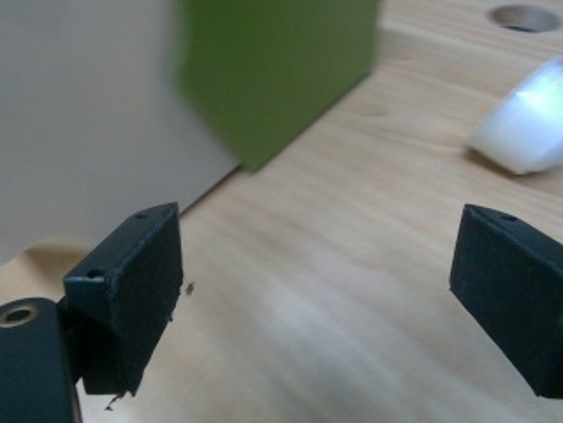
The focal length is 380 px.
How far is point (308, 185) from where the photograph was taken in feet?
0.610

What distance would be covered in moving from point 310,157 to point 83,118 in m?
0.112

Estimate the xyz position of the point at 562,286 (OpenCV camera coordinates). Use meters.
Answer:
(0.049, 0.013, 0.066)

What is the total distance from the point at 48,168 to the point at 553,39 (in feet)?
1.042

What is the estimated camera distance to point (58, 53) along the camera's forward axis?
0.101 metres

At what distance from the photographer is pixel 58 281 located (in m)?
0.158

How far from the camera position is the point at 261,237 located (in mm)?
167

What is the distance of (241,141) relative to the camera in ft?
0.569

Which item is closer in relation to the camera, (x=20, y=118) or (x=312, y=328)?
(x=20, y=118)

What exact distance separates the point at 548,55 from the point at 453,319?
215mm

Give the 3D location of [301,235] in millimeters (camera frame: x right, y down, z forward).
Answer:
(9, 10, 167)

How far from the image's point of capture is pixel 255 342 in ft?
0.449

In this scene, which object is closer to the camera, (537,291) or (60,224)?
(537,291)

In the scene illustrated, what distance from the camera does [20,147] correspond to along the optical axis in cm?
10.5

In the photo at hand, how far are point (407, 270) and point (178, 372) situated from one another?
9.4 centimetres

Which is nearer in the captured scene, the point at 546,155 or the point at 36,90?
the point at 36,90

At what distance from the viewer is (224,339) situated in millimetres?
138

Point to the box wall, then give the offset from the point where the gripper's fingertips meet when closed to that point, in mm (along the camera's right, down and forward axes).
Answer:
(39, 113), offset (-75, -33, -8)
